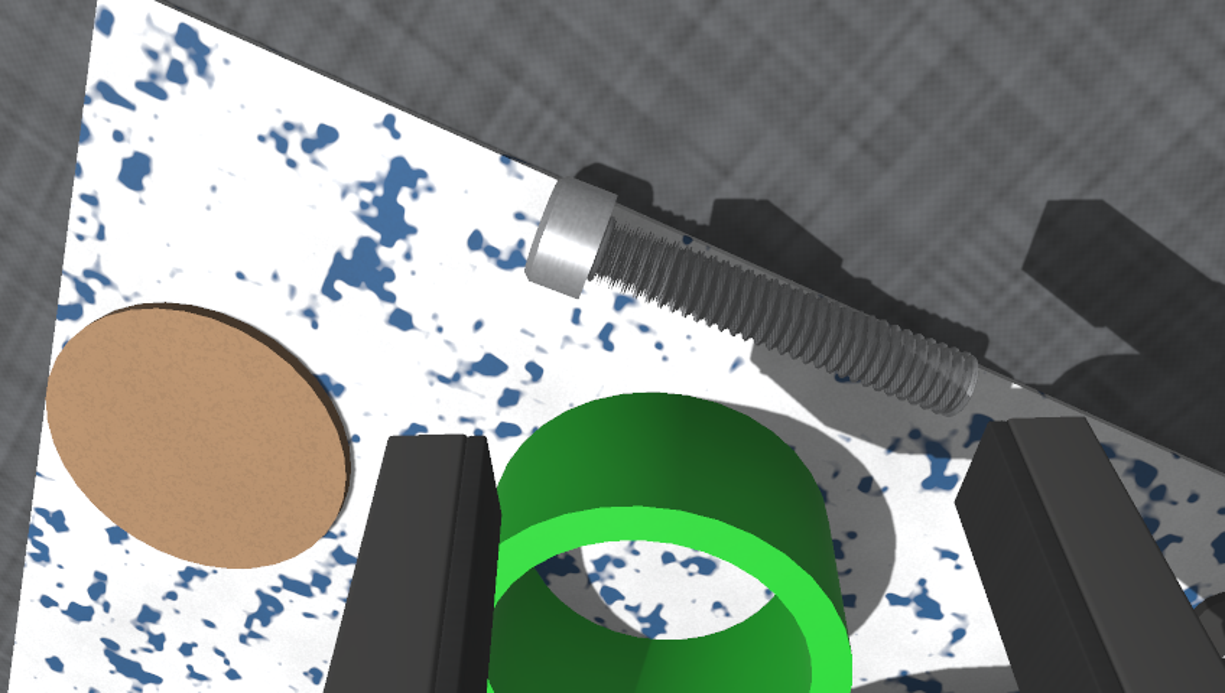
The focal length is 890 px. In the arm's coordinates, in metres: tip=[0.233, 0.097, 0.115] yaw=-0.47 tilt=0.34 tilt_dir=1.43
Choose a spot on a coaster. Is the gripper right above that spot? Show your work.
Coaster: pixel (198, 435)
Where the gripper would land: (726, 214)
Gap right in the picture ≈ -0.143 m
Gap up in the picture ≈ -0.061 m
Picture right, in the arm's axes = (cos(yaw), sin(yaw)) = (cos(-0.47), sin(-0.47)) = (0.892, -0.453)
Picture up, in the arm's axes = (-sin(yaw), cos(yaw)) = (0.453, 0.892)
Move = gap right × picture right + gap up × picture up = -0.143 × (0.892, -0.453) + (-0.061) × (0.453, 0.892) = (-0.155, 0.010) m
New position = tip + move = (0.233, 0.097) + (-0.155, 0.010) = (0.078, 0.107) m
Distance to move = √((-0.155)² + 0.010²) = 0.155 m
Lined up (within 0.02 m)? 0.155 ≥ 0.02, so no
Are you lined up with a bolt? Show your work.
Bolt: pixel (741, 302)
Where the gripper would land: (726, 214)
Gap right in the picture ≈ 0.003 m
Gap up in the picture ≈ -0.013 m
Picture right, in the arm's axes = (cos(yaw), sin(yaw)) = (cos(-0.47), sin(-0.47)) = (0.892, -0.453)
Picture up, in the arm's axes = (-sin(yaw), cos(yaw)) = (0.453, 0.892)
Move = gap right × picture right + gap up × picture up = 0.003 × (0.892, -0.453) + (-0.013) × (0.453, 0.892) = (-0.003, -0.013) m
New position = tip + move = (0.233, 0.097) + (-0.003, -0.013) = (0.230, 0.084) m
Distance to move = √((-0.003)² + (-0.013)²) = 0.013 m
Lined up (within 0.02 m)? 0.013 < 0.02, so yes
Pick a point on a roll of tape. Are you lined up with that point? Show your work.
Roll of tape: pixel (679, 498)
Where the gripper would land: (726, 214)
Gap right in the picture ≈ -0.010 m
Gap up in the picture ≈ -0.047 m
Picture right, in the arm's axes = (cos(yaw), sin(yaw)) = (cos(-0.47), sin(-0.47)) = (0.892, -0.453)
Picture up, in the arm's axes = (-sin(yaw), cos(yaw)) = (0.453, 0.892)
Move = gap right × picture right + gap up × picture up = -0.010 × (0.892, -0.453) + (-0.047) × (0.453, 0.892) = (-0.030, -0.037) m
New position = tip + move = (0.233, 0.097) + (-0.030, -0.037) = (0.203, 0.060) m
Distance to move = √((-0.030)² + (-0.037)²) = 0.048 m
Lined up (within 0.02 m)? 0.048 ≥ 0.02, so no
